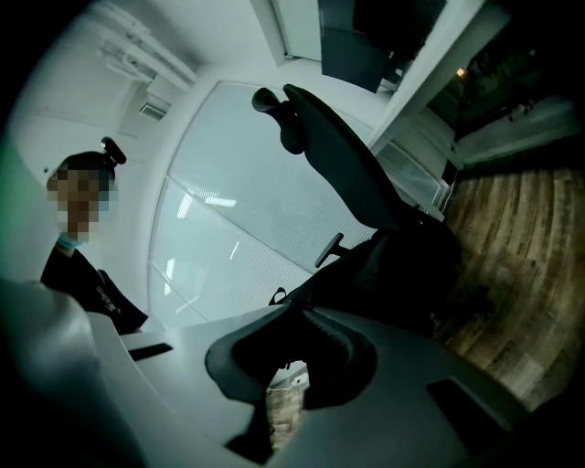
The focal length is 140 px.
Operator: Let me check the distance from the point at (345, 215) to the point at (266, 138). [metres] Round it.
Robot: roughly 0.87 m
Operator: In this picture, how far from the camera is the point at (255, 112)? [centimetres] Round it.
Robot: roughly 94 cm
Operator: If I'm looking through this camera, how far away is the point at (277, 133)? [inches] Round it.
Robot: roughly 37 in
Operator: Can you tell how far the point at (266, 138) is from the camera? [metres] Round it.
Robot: roughly 0.96 m
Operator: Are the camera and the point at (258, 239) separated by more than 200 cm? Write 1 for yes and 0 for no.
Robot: 0
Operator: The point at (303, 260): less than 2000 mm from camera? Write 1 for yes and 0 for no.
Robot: 1
